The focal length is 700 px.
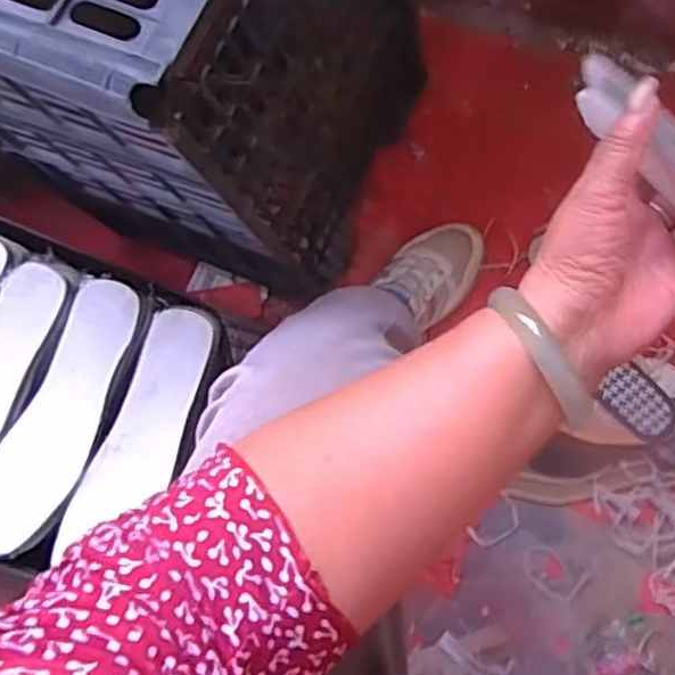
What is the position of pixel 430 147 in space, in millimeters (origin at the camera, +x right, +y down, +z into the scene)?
(130, -254, 901)

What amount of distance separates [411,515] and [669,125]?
0.218 metres

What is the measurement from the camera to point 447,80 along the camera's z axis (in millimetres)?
897

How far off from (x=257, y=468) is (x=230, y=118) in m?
0.309

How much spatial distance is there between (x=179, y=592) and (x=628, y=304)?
225mm

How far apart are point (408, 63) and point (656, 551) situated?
62.6cm

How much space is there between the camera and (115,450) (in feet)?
2.203

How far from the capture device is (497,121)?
916 mm

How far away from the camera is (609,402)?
2.453 ft

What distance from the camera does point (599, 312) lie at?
30.6 cm

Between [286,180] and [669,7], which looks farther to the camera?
[669,7]

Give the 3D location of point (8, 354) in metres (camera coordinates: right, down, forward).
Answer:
(-0.276, 0.010, 0.695)

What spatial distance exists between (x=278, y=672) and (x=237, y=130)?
1.248ft

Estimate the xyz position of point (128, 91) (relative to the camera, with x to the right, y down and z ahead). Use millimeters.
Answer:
(-111, -140, 414)

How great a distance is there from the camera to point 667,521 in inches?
28.54

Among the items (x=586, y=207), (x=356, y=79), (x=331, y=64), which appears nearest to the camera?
(x=586, y=207)

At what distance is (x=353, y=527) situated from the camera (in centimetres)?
29.4

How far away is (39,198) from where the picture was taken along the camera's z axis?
3.046ft

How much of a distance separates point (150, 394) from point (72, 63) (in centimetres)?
32.5

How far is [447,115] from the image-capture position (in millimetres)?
902

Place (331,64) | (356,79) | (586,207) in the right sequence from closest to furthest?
1. (586,207)
2. (331,64)
3. (356,79)

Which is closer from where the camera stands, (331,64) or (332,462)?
(332,462)
